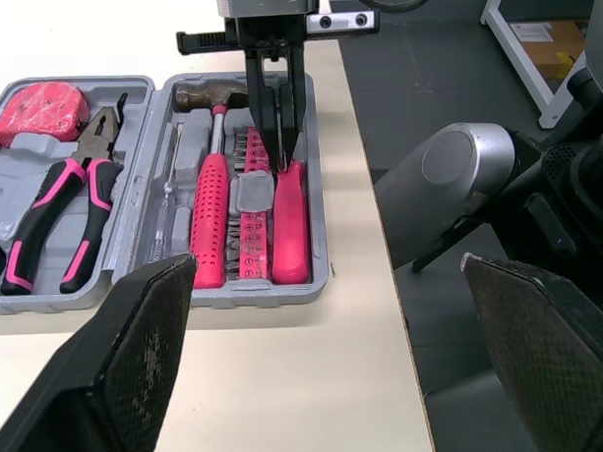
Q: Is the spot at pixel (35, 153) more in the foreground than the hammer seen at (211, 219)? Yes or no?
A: no
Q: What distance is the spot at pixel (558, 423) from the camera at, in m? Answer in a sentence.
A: From the viewpoint of this photo, the spot at pixel (558, 423) is 0.067m away.
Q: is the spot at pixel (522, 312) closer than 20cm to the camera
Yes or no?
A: yes
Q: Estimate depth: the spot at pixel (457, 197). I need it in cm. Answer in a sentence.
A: The spot at pixel (457, 197) sits 37.2cm from the camera.
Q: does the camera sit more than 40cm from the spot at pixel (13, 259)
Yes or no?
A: no
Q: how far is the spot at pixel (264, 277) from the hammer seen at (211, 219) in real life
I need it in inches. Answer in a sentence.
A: The distance from the hammer seen at (211, 219) to the spot at pixel (264, 277) is 2.0in.
